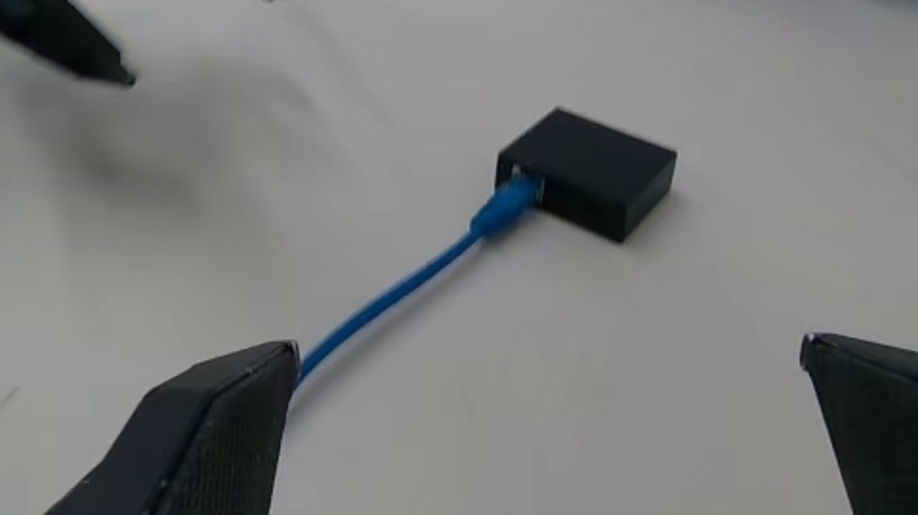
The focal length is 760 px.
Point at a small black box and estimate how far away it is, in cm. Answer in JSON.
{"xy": [604, 176], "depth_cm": 27.1}
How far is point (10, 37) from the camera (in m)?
0.221
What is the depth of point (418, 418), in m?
0.207
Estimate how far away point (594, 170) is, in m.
0.273
